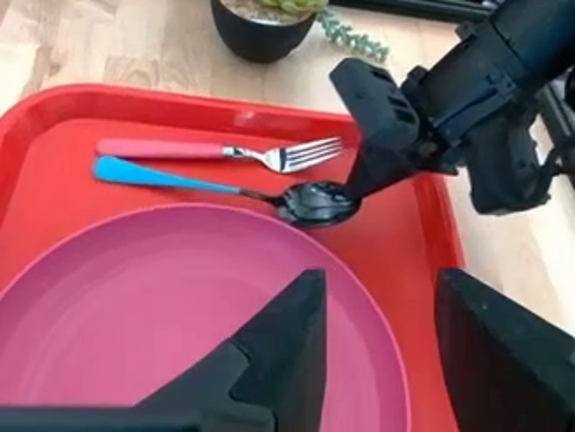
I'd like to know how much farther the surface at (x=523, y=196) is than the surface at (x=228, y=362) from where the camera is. I'd say 9.9 inches.
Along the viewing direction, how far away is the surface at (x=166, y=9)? The surface at (x=166, y=9) sits about 22.1 inches away.
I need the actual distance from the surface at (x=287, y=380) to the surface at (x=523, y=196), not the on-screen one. Around 11.5 inches, point to point.
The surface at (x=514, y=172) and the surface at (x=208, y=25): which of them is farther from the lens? The more distant is the surface at (x=208, y=25).
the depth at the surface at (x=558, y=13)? 11.6 inches from the camera.
